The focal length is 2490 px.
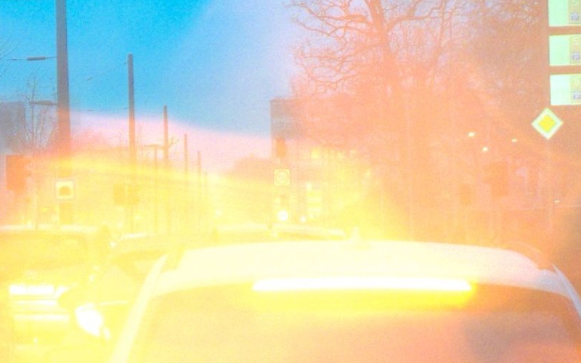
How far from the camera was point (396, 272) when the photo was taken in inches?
251

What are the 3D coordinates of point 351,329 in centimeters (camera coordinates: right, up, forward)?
(15, -37, 617)

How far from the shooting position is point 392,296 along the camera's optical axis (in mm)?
6357

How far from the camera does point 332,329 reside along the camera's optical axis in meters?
6.17

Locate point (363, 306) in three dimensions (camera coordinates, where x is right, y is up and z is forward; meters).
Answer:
(0.18, -0.31, 6.22)

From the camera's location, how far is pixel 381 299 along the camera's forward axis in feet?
20.7

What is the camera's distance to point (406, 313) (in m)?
6.16

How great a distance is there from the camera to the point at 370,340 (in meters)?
6.17

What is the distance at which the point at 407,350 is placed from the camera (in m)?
6.20

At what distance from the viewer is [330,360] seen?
616 cm

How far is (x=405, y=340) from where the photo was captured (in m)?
6.15
